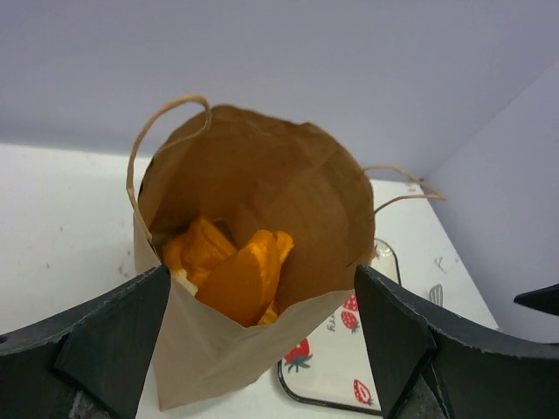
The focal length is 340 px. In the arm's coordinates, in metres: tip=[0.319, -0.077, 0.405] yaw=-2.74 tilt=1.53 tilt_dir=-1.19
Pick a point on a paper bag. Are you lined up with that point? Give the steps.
Paper bag: pixel (251, 170)
Where the gripper would land if lowered vertically: (159, 408)
Offset right in the picture ≈ 0.040 m
Offset up in the picture ≈ 0.253 m
Picture right, in the arm's axes = (cos(yaw), sin(yaw)) = (cos(-2.74), sin(-2.74)) = (-0.920, -0.391)
Picture up, in the arm's axes = (-sin(yaw), cos(yaw)) = (0.391, -0.920)
Move = offset right × picture right + offset up × picture up = 0.040 × (-0.920, -0.391) + 0.253 × (0.391, -0.920) = (0.062, -0.248) m
Target = tip + move = (0.319, -0.077) + (0.062, -0.248) = (0.381, -0.325) m
Length of the move = √(0.062² + (-0.248)²) = 0.256 m
Lined up (within 0.02 m)? 0.256 ≥ 0.02, so no
